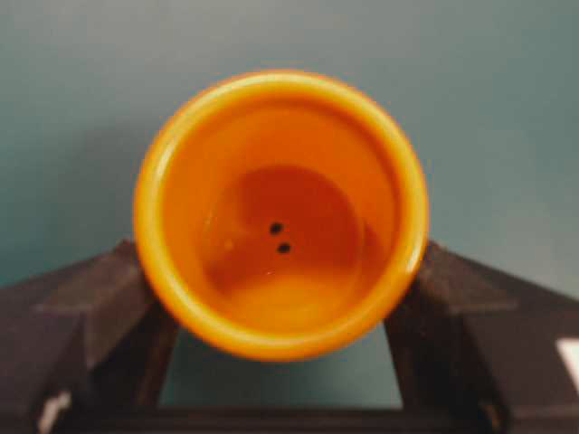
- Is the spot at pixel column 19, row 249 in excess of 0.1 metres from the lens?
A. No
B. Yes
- B. Yes
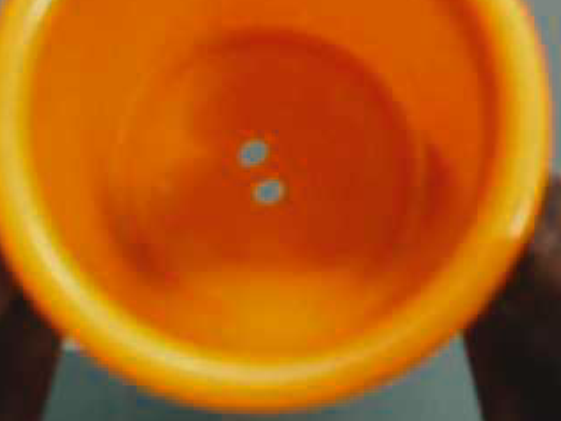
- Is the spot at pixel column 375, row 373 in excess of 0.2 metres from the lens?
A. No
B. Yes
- A. No
